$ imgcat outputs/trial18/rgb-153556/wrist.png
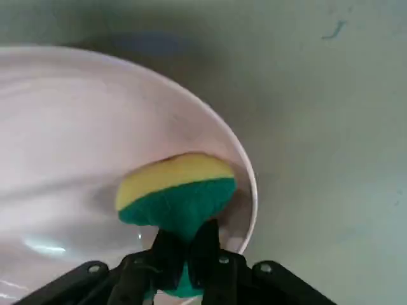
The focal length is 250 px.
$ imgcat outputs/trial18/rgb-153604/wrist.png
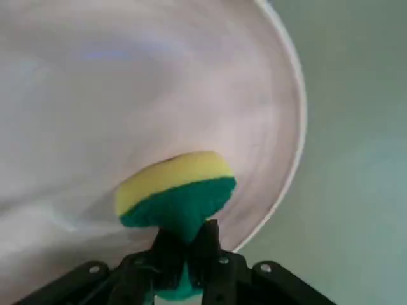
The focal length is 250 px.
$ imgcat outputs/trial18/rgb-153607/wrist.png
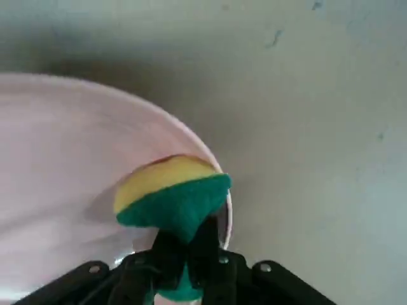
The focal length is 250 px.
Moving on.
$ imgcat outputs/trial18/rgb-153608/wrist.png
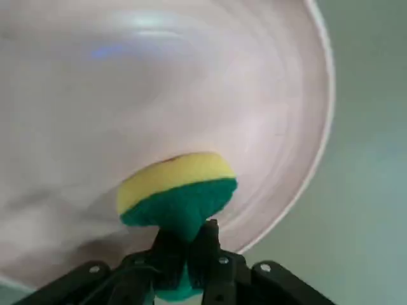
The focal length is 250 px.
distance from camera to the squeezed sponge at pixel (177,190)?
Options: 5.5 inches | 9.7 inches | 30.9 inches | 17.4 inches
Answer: 5.5 inches
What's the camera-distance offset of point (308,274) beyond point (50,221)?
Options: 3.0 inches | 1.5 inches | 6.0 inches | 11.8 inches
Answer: 6.0 inches
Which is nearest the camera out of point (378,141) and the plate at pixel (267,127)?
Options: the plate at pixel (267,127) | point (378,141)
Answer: the plate at pixel (267,127)
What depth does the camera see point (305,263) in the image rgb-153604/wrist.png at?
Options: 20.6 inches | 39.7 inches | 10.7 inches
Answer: 10.7 inches
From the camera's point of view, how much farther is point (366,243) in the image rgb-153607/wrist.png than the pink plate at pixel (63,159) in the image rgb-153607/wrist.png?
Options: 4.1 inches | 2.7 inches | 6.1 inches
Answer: 6.1 inches
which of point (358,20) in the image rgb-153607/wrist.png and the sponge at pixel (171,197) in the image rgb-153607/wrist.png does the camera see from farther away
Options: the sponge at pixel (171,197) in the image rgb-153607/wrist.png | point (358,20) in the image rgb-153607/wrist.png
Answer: point (358,20) in the image rgb-153607/wrist.png
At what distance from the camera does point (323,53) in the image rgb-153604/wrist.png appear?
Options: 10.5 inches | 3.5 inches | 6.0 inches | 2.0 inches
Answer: 6.0 inches
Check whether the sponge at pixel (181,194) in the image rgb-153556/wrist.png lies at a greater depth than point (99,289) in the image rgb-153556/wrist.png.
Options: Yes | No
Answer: Yes
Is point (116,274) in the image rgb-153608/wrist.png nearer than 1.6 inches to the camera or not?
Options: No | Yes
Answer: No
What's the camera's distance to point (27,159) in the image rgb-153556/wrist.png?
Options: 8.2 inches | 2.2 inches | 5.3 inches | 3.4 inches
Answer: 5.3 inches
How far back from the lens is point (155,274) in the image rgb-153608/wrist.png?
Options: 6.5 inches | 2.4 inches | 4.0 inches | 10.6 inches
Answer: 4.0 inches
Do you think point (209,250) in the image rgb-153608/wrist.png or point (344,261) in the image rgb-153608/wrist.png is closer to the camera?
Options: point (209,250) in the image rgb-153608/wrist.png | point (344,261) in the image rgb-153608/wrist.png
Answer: point (209,250) in the image rgb-153608/wrist.png
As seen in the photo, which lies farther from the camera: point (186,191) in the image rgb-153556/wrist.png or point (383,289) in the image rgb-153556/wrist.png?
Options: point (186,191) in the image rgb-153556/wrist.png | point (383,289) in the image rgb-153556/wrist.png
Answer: point (383,289) in the image rgb-153556/wrist.png
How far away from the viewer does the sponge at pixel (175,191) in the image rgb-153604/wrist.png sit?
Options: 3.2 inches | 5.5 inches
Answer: 5.5 inches
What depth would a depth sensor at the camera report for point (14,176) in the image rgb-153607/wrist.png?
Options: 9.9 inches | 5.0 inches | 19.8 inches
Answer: 5.0 inches
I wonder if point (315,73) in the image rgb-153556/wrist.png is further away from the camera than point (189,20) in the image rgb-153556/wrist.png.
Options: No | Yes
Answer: Yes
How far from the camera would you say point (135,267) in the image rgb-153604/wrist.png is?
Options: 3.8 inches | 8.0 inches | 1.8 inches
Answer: 3.8 inches
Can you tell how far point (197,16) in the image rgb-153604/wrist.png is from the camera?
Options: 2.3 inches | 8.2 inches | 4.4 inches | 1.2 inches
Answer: 4.4 inches
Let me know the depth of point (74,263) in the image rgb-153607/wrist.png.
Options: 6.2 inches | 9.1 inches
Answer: 6.2 inches
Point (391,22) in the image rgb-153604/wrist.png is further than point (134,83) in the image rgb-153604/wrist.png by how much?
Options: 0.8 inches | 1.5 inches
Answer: 1.5 inches
